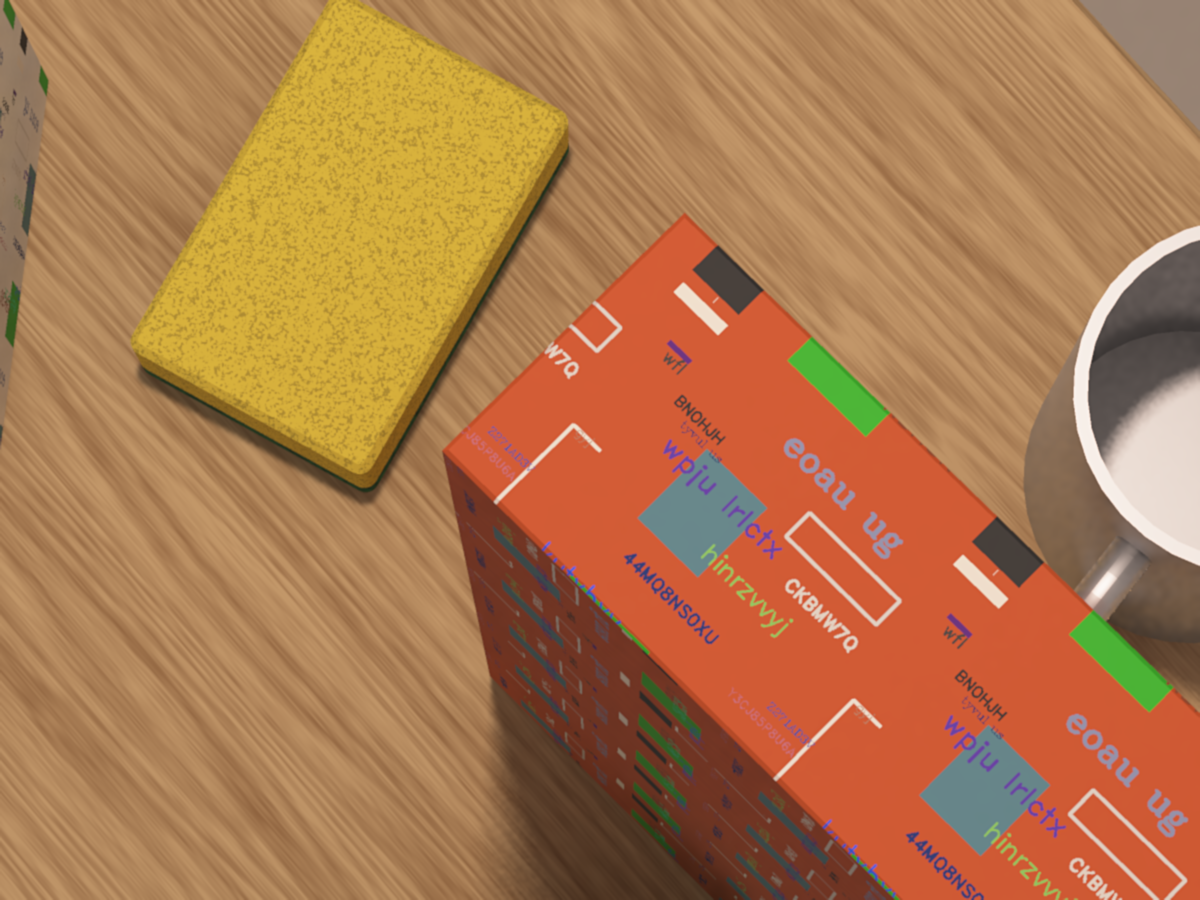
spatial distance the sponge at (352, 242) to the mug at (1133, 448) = 7.7 inches.
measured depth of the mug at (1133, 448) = 41.5 inches.
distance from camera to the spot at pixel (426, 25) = 42.4 inches.
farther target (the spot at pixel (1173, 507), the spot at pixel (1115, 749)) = The spot at pixel (1173, 507).
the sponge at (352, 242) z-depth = 40.8 inches.
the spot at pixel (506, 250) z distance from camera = 41.6 inches.
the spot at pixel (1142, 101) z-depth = 42.3 inches.
